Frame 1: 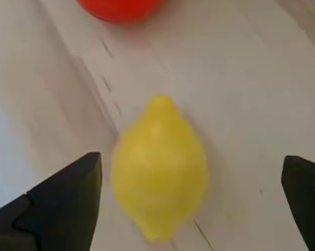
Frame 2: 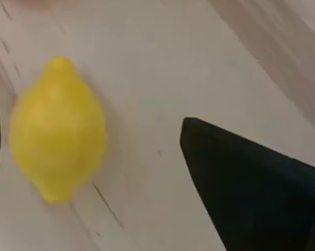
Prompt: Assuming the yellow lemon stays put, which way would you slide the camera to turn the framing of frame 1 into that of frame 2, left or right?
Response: right

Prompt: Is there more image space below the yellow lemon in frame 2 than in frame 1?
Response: yes

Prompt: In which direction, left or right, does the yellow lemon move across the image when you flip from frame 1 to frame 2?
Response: left

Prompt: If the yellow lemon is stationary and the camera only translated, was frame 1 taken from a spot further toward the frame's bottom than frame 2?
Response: no

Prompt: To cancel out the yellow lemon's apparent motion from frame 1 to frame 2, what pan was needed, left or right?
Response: left

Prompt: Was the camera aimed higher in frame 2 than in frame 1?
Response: no

